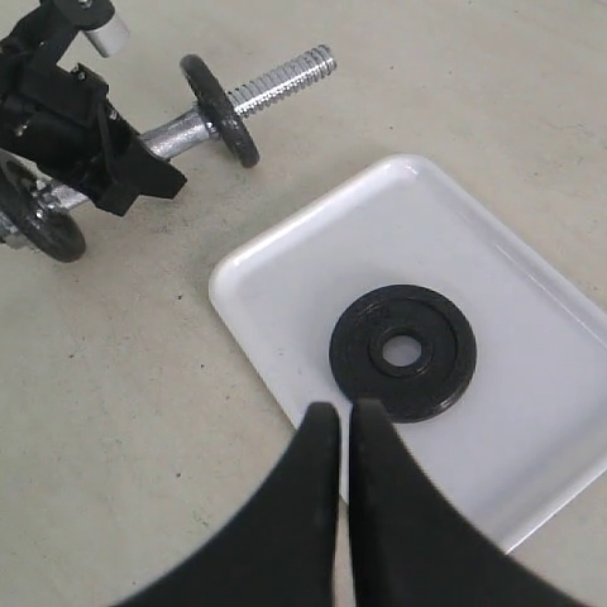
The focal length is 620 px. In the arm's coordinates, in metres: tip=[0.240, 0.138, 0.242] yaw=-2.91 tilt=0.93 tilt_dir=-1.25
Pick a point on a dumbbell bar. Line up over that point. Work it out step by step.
Dumbbell bar: at (277, 77)
Spot straight below the gripper: (398, 590)
Gap right in the picture ≈ -0.072 m
Gap up in the picture ≈ 0.324 m
Picture right, in the arm's axes = (cos(yaw), sin(yaw)) = (cos(-2.91), sin(-2.91)) = (-0.973, -0.230)
Picture up, in the arm's axes = (-sin(yaw), cos(yaw)) = (0.230, -0.973)
Move = gap right · picture right + gap up · picture up = -0.072 · (-0.973, -0.230) + 0.324 · (0.230, -0.973) = (0.145, -0.299) m
Target = tip + move = (0.240, 0.138) + (0.145, -0.299) = (0.385, -0.161) m
Distance to move = √(0.145² + (-0.299)²) = 0.332 m
Lined up before moving (within 0.02 m)? 0.332 ≥ 0.02, so no
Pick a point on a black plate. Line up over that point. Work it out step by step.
Black plate: at (358, 348)
Spot straight below the gripper: (398, 590)
Gap right in the picture ≈ -0.020 m
Gap up in the picture ≈ 0.135 m
Picture right, in the arm's axes = (cos(yaw), sin(yaw)) = (cos(-2.91), sin(-2.91)) = (-0.973, -0.230)
Picture up, in the arm's axes = (-sin(yaw), cos(yaw)) = (0.230, -0.973)
Move = gap right · picture right + gap up · picture up = -0.020 · (-0.973, -0.230) + 0.135 · (0.230, -0.973) = (0.051, -0.127) m
Target = tip + move = (0.240, 0.138) + (0.051, -0.127) = (0.291, 0.011) m
Distance to move = √(0.051² + (-0.127)²) = 0.137 m
Lined up before moving (within 0.02 m)? 0.137 ≥ 0.02, so no
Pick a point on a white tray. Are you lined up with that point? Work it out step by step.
White tray: at (544, 378)
Spot straight below the gripper: (398, 590)
Gap right in the picture ≈ 0.093 m
Gap up in the picture ≈ 0.115 m
Picture right, in the arm's axes = (cos(yaw), sin(yaw)) = (cos(-2.91), sin(-2.91)) = (-0.973, -0.230)
Picture up, in the arm's axes = (-sin(yaw), cos(yaw)) = (0.230, -0.973)
Move = gap right · picture right + gap up · picture up = 0.093 · (-0.973, -0.230) + 0.115 · (0.230, -0.973) = (-0.064, -0.133) m
Target = tip + move = (0.240, 0.138) + (-0.064, -0.133) = (0.176, 0.005) m
Distance to move = √((-0.064)² + (-0.133)²) = 0.148 m
Lined up (within 0.02 m)? 0.148 ≥ 0.02, so no
